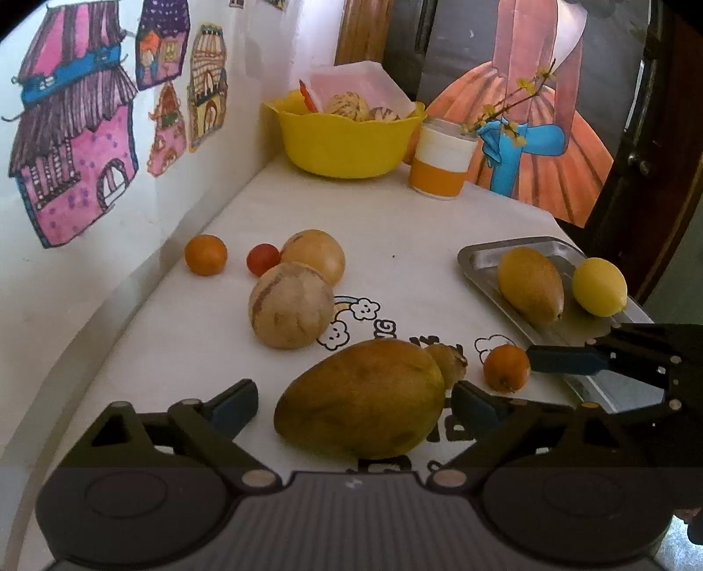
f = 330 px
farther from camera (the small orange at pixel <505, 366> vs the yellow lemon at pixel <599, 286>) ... The yellow lemon
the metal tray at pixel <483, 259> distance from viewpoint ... 30.0 cm
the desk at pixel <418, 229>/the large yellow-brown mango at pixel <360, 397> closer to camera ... The large yellow-brown mango
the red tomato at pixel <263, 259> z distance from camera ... 22.4 cm
